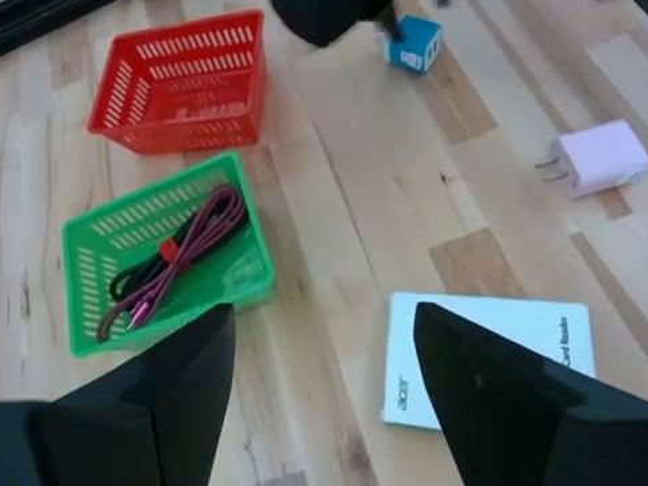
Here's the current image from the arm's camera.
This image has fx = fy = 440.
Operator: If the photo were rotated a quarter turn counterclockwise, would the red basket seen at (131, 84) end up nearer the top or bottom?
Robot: Bottom
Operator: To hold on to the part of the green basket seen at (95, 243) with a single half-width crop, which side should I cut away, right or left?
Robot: Right
